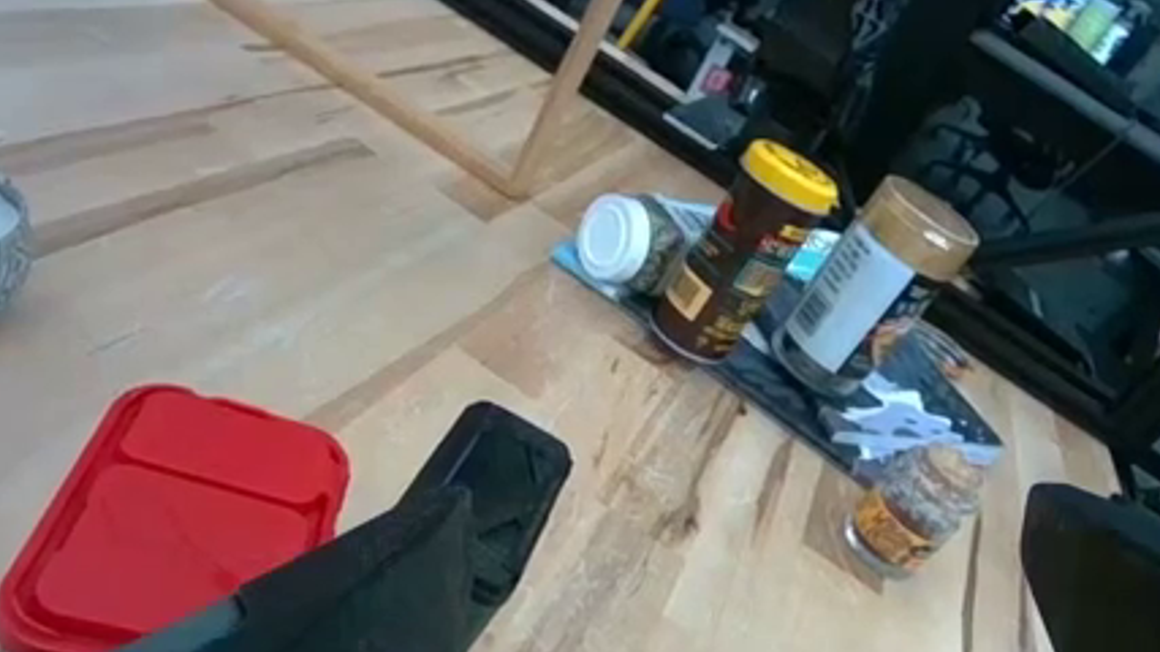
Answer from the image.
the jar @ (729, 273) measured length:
11.2 centimetres.
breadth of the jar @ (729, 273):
4.3 centimetres.
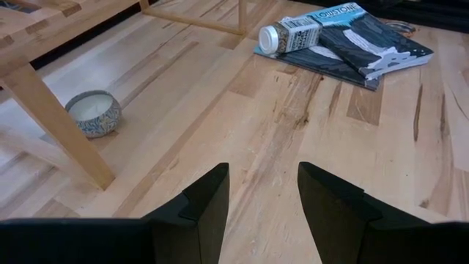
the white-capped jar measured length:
11.0 centimetres.
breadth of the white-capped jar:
5.8 centimetres.
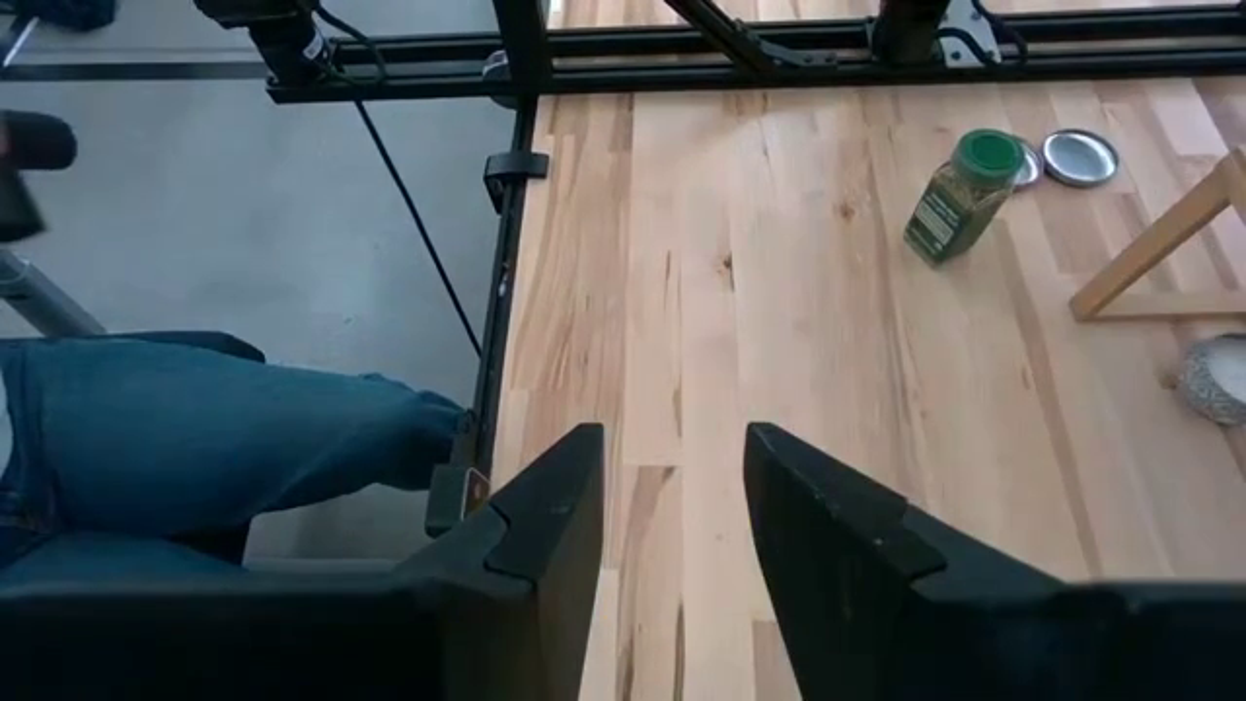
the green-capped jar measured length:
10.7 centimetres.
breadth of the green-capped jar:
5.0 centimetres.
